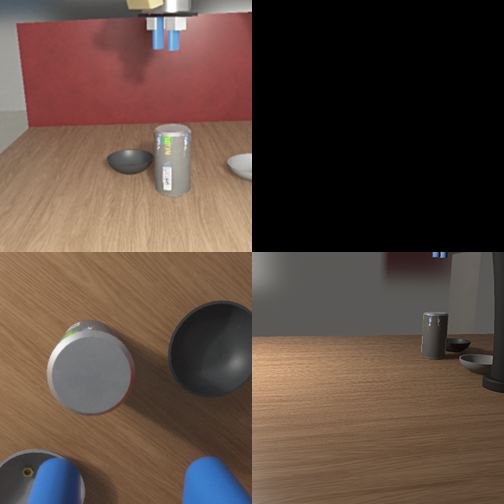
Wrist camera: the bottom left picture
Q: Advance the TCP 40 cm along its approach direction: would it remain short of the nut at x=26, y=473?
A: No
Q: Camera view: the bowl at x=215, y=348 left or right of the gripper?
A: Easy: right.
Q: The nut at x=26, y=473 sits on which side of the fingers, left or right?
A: Left, judging by the image.
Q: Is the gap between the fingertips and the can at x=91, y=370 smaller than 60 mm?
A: No
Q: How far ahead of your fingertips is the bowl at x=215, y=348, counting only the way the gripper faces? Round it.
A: 10 in or so.
